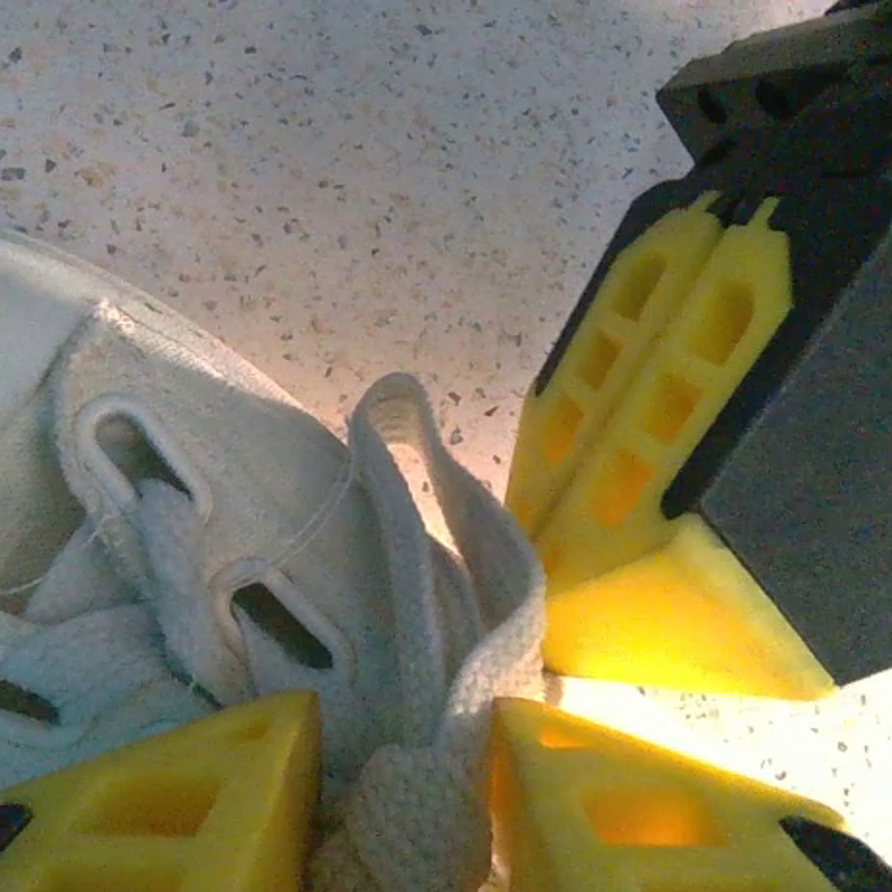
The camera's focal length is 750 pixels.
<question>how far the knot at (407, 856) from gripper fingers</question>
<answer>1.5cm.</answer>
